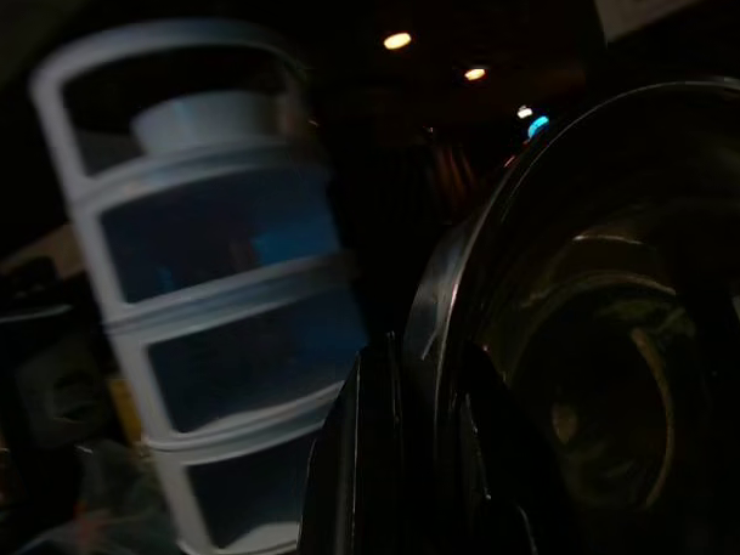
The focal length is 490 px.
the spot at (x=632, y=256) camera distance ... 5.5in
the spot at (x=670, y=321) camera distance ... 5.6in
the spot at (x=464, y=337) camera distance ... 3.1in
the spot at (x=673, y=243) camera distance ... 5.6in
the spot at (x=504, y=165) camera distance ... 3.4in
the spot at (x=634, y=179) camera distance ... 5.0in
